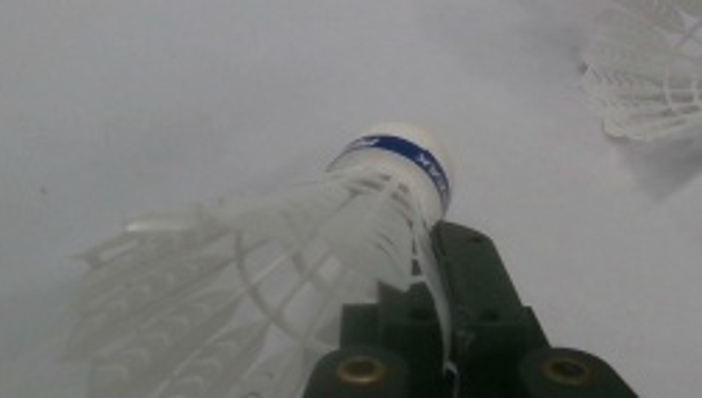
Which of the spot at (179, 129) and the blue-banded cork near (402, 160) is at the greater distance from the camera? spot at (179, 129)
